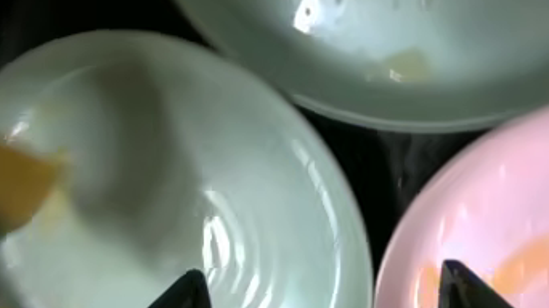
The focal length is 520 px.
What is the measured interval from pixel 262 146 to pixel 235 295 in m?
0.07

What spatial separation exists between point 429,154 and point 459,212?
23mm

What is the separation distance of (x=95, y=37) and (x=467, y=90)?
5.37 inches

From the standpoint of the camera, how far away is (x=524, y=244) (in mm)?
173

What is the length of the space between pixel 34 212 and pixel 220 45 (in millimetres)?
78

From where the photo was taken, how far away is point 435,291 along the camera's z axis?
0.19 meters

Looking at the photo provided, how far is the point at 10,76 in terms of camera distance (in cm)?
20.6

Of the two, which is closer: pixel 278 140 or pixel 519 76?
pixel 519 76

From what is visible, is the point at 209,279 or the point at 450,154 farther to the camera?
the point at 209,279

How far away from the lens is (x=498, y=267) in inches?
7.02

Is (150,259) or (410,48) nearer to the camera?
(410,48)

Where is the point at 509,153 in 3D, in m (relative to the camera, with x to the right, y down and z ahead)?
(0.071, 0.000, 0.152)

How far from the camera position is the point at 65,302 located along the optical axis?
0.25 m

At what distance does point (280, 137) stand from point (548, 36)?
0.09 m

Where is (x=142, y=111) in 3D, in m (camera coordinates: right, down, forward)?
(-0.051, -0.017, 0.208)

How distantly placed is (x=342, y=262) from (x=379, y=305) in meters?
0.02

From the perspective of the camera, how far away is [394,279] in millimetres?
182

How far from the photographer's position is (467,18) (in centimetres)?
15.8

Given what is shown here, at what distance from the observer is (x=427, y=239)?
17.5 cm

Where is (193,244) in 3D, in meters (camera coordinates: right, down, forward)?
(-0.033, 0.037, 0.219)

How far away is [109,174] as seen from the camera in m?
0.22
